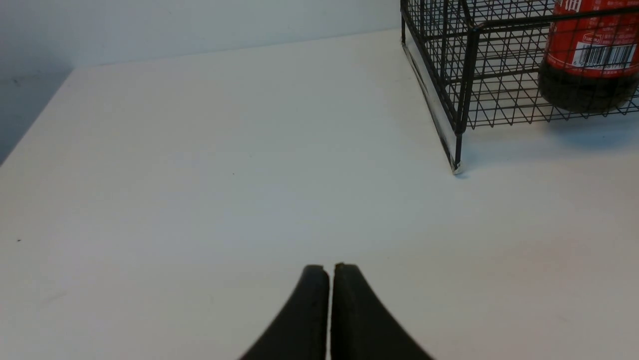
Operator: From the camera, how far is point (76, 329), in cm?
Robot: Depth: 31.0 cm.
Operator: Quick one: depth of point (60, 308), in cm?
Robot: Estimated at 32.5 cm.
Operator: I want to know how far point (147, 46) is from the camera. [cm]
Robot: Roughly 61.8 cm from the viewpoint.
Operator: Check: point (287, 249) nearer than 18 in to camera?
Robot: yes
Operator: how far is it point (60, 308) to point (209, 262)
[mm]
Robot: That's roughly 109 mm.
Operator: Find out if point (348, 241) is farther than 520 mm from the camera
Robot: no
